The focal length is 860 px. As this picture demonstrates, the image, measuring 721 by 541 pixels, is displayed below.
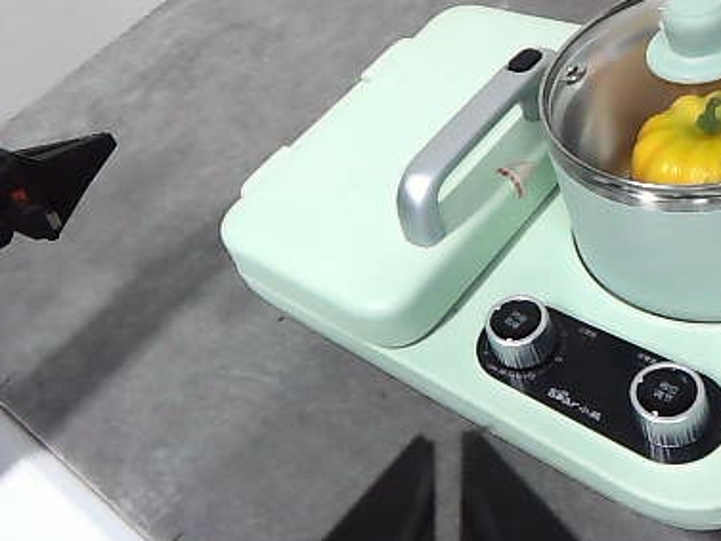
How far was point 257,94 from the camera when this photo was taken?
790 mm

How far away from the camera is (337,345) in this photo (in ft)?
1.839

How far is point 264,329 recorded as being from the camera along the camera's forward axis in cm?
59.2

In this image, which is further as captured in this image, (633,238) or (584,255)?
(584,255)

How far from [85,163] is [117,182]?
206 mm

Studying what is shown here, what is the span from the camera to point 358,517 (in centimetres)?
9.7

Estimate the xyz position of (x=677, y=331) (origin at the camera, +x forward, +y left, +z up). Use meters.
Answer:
(0.411, -0.155, -0.030)

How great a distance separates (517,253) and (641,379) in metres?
0.119

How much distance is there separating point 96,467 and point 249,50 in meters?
0.444

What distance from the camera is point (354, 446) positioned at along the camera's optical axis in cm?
50.4

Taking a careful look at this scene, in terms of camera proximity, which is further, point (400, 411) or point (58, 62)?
point (58, 62)

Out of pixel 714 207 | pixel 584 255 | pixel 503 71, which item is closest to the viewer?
pixel 714 207

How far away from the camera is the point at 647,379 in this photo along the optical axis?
38.3cm

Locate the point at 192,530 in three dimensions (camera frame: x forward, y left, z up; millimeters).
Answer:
(506, 95, -148)

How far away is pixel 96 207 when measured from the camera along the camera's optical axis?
0.759m

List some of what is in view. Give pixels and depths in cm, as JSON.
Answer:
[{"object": "steamer", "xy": [716, 232], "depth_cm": 35.7}, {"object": "counter", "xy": [297, 413], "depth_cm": 53.4}, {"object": "lid", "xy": [716, 60], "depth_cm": 36.3}, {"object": "pumpkin", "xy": [714, 140], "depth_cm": 41.3}]

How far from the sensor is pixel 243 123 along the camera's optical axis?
30.25 inches

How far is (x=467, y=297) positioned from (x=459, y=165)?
2.86 inches
